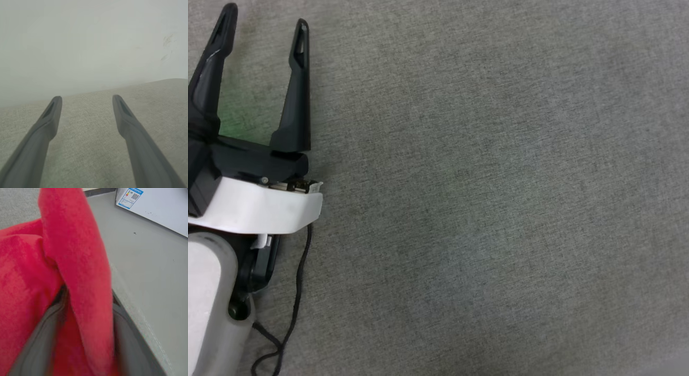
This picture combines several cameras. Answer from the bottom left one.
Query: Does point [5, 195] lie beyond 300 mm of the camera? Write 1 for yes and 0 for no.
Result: 0
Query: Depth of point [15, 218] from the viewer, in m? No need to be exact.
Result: 0.12 m, roughly.
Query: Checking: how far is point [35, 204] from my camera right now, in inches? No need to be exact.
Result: The camera is 5 in from point [35, 204].
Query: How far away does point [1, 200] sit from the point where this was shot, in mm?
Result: Approximately 121 mm.
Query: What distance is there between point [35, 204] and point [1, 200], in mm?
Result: It's about 35 mm.
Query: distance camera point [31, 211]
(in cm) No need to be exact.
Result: Around 13 cm.
